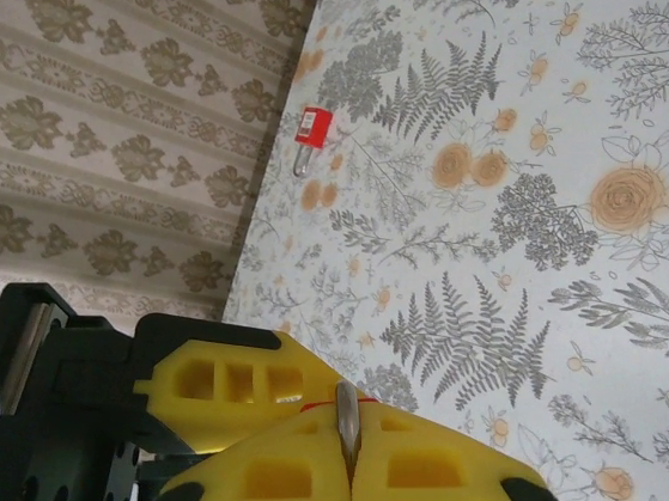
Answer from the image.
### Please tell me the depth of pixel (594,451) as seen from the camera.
about 25.9 centimeters

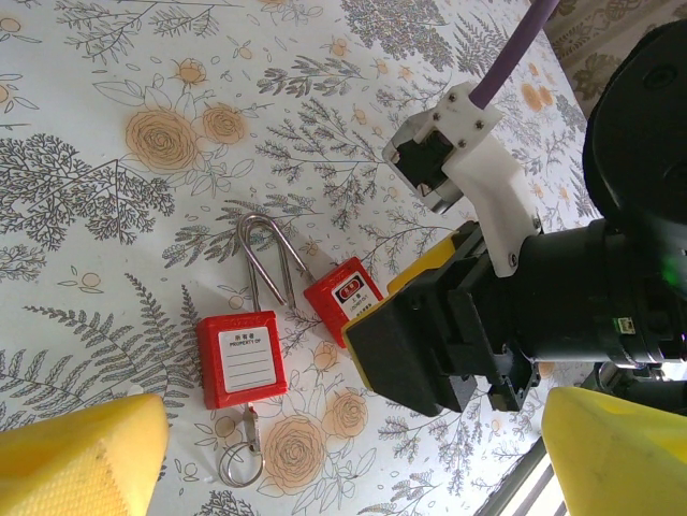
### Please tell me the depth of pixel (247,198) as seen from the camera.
about 26.3 centimeters

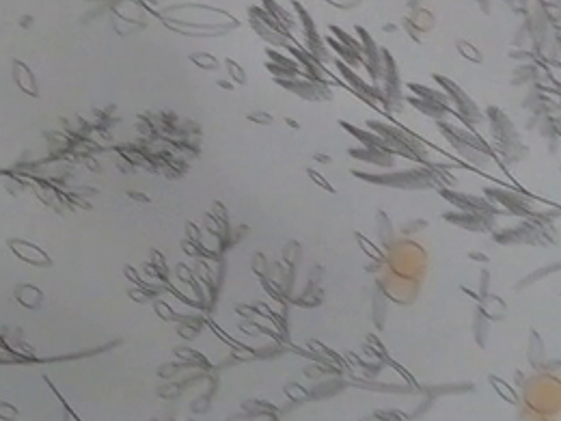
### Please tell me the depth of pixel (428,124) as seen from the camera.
about 23.8 centimeters

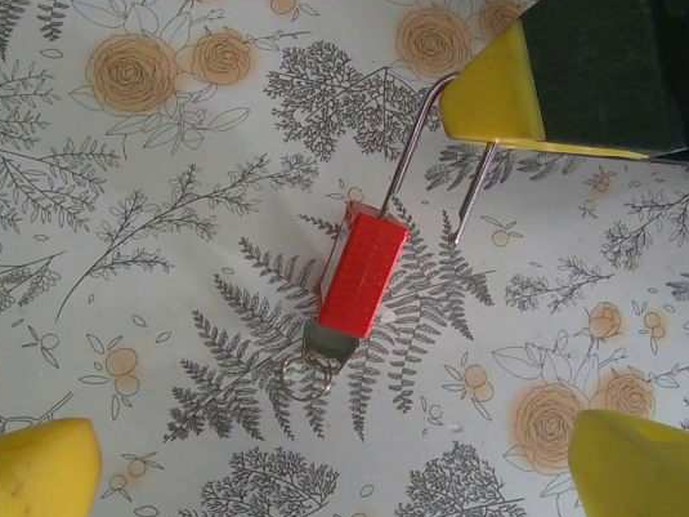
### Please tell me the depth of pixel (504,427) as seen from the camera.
about 23.1 centimeters

